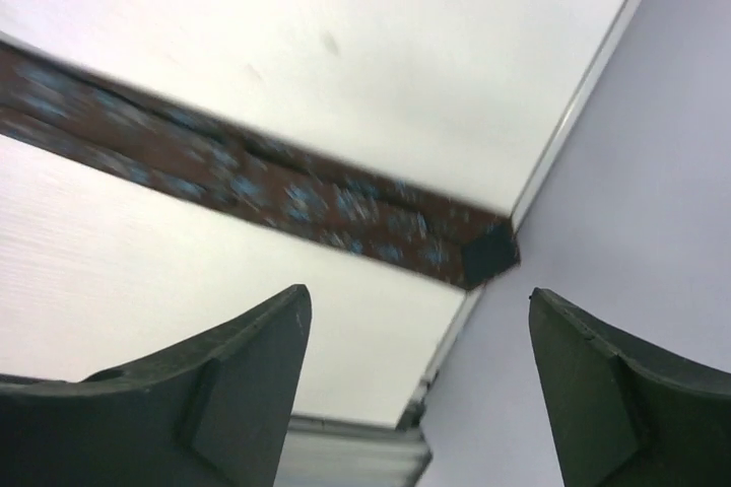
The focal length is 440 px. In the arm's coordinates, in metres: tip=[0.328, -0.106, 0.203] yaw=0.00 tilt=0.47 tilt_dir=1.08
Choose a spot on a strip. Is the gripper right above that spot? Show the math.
Strip: at (87, 119)
Going straight down, the gripper lands at: (358, 151)
Gap right in the image: about -0.164 m
Gap up in the image: about 0.033 m
Image right, in the arm's axes = (cos(yaw), sin(yaw)) = (cos(0.00), sin(0.00)) = (1.000, 0.000)
Image up, in the arm's axes = (-sin(yaw), cos(yaw)) = (0.000, 1.000)
Move = gap right * image right + gap up * image up = -0.164 * (1.000, 0.000) + 0.033 * (0.000, 1.000) = (-0.164, 0.033) m
Goal = tip + move = (0.328, -0.106) + (-0.164, 0.033) = (0.164, -0.073) m
Distance to move = sqrt((-0.164)^2 + 0.033^2) = 0.167 m
Lined up (within 0.02 m)? 0.167 >= 0.02, so no
